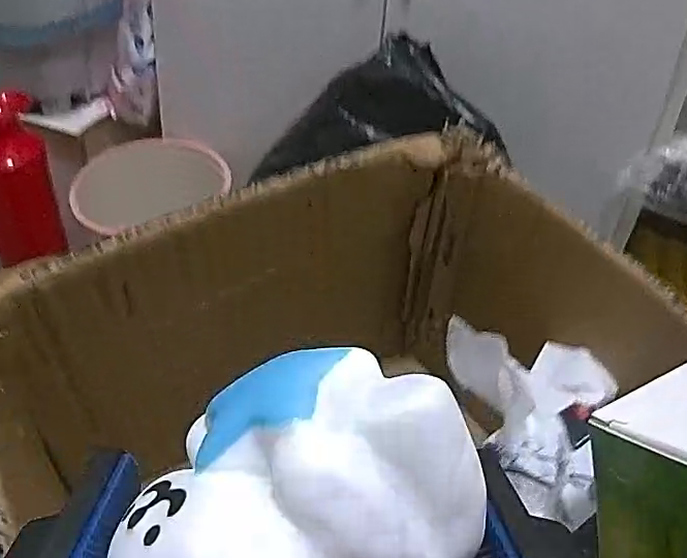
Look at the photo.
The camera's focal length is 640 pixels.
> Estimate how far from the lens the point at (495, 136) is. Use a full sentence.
The z-distance from the camera to the point at (495, 136) is 62.0 centimeters.
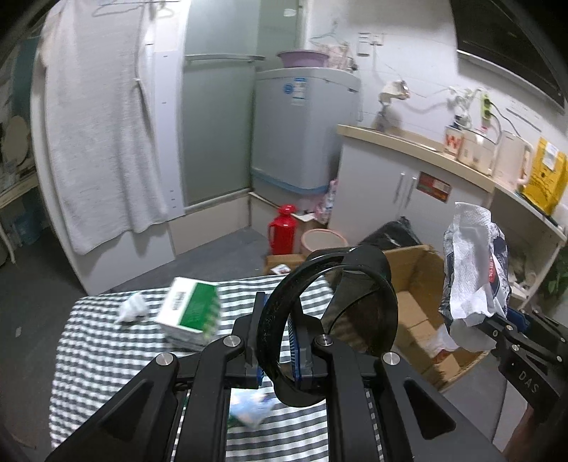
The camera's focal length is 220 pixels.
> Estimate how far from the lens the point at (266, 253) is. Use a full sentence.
The z-distance from the camera to the point at (266, 253) is 133.1 centimeters.
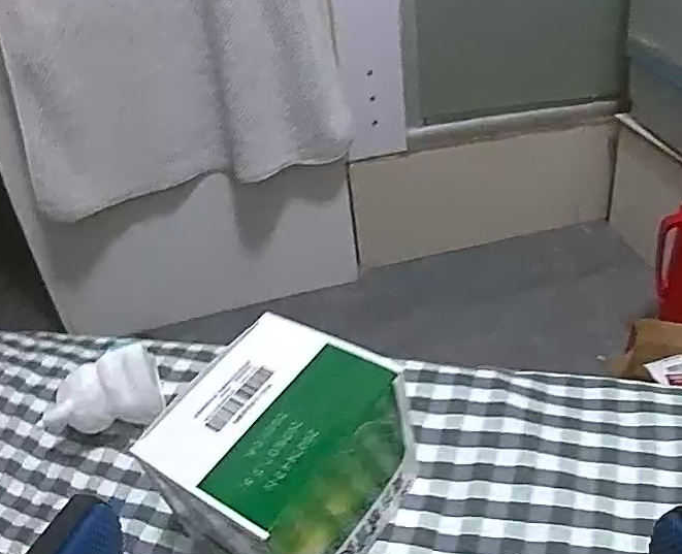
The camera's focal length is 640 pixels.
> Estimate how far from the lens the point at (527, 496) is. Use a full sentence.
The z-distance from the camera to the point at (527, 496) is 26.7 centimeters.
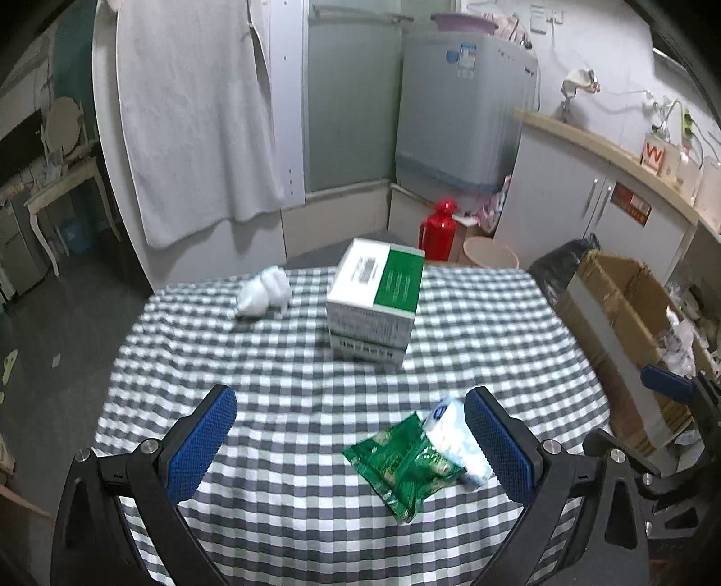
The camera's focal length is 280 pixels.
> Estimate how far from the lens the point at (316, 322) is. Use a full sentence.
The z-distance from the camera to the point at (316, 322) is 30.3 centimeters.
